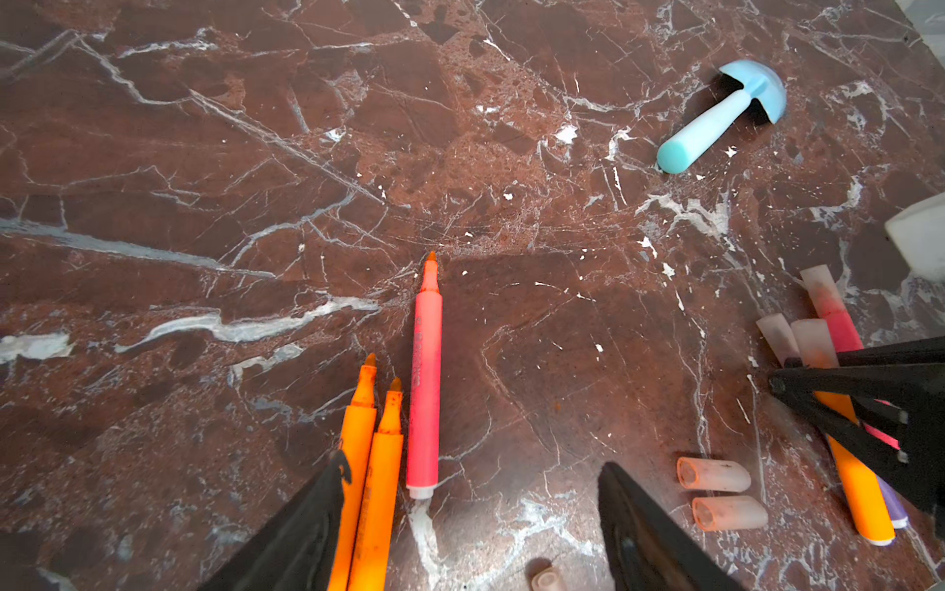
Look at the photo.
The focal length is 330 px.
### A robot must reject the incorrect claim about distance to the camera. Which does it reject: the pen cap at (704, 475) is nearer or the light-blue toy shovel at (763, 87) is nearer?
The light-blue toy shovel is nearer

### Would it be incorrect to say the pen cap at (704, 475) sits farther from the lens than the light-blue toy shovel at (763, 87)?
Yes

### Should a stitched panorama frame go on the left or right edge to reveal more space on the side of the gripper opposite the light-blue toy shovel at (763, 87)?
Left

